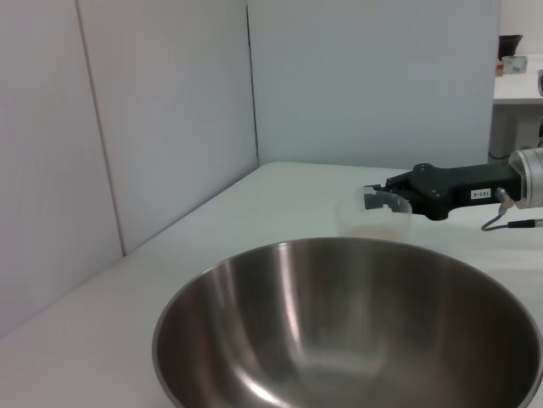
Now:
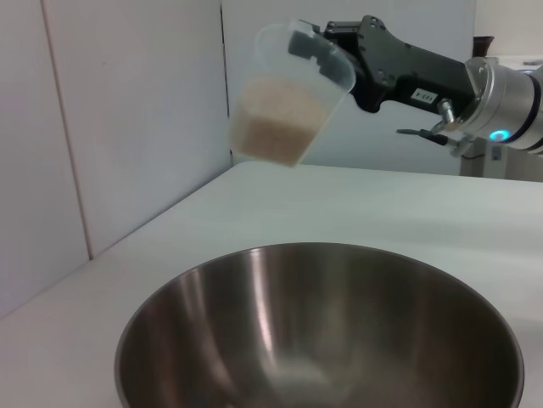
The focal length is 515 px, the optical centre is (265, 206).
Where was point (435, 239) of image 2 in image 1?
[460, 236]
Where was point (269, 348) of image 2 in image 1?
[296, 339]
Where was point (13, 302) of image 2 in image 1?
[53, 294]
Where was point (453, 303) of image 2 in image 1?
[476, 294]
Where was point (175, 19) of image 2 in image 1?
[203, 23]
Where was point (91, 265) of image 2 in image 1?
[124, 261]
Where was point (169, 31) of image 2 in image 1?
[197, 36]
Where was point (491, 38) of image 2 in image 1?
[520, 37]
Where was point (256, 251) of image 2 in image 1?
[284, 245]
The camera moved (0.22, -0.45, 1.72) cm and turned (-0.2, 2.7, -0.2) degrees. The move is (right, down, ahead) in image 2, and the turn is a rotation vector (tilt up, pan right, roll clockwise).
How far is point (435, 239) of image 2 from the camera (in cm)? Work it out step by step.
Match in image 1: (460, 236)
Lens distortion: small
Without the rotation = (460, 236) rotated by (0.2, -2.7, 0.2) degrees = (433, 234)
Parallax in y = 234 - 239 = -5 px, too small to triangulate
Depth ~ 60.7 cm
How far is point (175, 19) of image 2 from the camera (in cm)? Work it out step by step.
Match in image 1: (203, 23)
Lens distortion: small
Without the rotation = (203, 23) rotated by (0.2, -2.7, 0.2) degrees = (179, 19)
Parallax in x = 179 - 175 = 4 px, too small to triangulate
Depth ~ 71.1 cm
